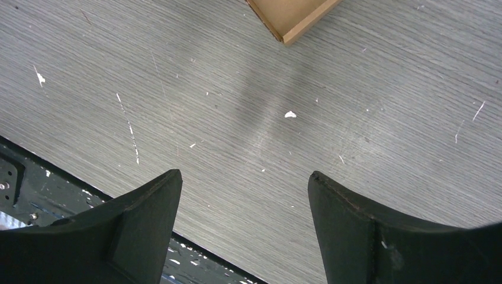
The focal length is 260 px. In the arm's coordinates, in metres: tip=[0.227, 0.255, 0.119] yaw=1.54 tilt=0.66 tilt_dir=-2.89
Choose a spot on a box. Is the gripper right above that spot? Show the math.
Box: pixel (288, 17)
Going straight down, the gripper lands at: (268, 136)
Error right in the picture ≈ 0.017 m
Error up in the picture ≈ 0.106 m
Picture right, in the arm's axes = (cos(yaw), sin(yaw)) = (cos(1.54), sin(1.54)) = (0.031, 1.000)
Picture up, in the arm's axes = (-sin(yaw), cos(yaw)) = (-1.000, 0.031)
Move = error right * picture right + error up * picture up = 0.017 * (0.031, 1.000) + 0.106 * (-1.000, 0.031) = (-0.105, 0.020) m
Goal = tip + move = (0.227, 0.255) + (-0.105, 0.020) = (0.122, 0.275) m
Distance to move = sqrt((-0.105)^2 + 0.020^2) = 0.107 m
Lined up (within 0.02 m)? 0.107 >= 0.02, so no
